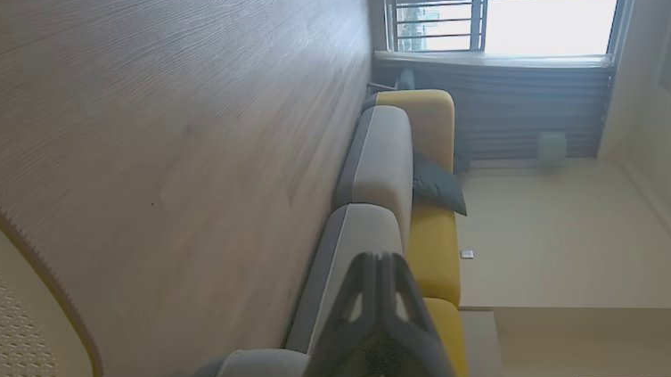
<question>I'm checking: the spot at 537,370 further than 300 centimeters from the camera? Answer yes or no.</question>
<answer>No.</answer>
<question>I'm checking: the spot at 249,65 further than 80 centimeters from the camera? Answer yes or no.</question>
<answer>Yes.</answer>
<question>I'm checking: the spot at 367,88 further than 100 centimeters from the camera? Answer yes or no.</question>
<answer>Yes.</answer>
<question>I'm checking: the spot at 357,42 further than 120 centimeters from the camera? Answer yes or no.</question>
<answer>Yes.</answer>
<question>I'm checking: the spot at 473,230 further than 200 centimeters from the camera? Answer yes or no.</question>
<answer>Yes.</answer>
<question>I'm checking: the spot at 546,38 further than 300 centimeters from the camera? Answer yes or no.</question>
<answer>Yes.</answer>
